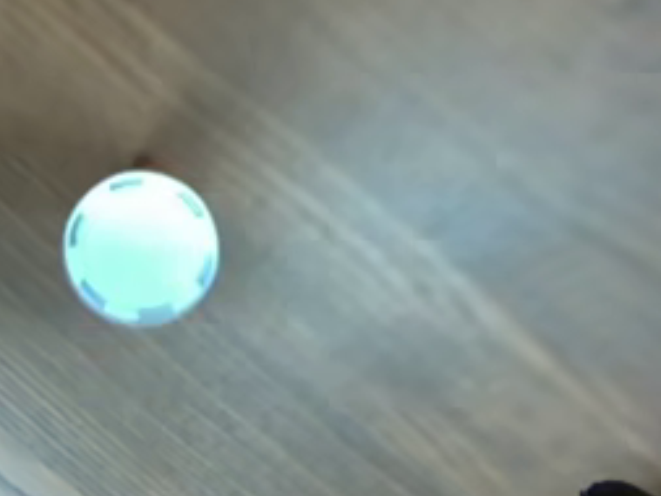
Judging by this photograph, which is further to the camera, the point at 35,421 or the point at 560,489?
the point at 560,489

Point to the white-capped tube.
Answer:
[142, 249]

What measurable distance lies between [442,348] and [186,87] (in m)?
0.140

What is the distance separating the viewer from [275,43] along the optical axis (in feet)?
1.029

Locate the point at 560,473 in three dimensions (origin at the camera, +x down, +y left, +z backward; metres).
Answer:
(0.088, -0.087, -0.357)

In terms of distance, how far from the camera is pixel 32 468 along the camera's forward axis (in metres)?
0.320

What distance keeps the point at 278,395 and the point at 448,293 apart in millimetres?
76

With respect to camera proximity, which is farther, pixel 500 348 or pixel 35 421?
pixel 500 348

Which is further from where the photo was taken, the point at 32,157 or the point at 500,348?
the point at 500,348

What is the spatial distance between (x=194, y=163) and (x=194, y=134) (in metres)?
0.011

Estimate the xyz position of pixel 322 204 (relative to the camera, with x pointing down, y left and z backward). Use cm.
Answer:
(-1.6, 0.4, -32.5)

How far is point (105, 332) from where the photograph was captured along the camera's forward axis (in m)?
0.318

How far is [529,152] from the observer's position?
0.336 metres

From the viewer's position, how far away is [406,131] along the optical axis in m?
0.327

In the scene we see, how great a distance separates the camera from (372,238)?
33.0cm

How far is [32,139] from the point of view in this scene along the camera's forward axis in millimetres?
303

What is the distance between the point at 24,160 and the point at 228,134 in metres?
0.077

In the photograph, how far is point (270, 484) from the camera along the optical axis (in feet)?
1.107
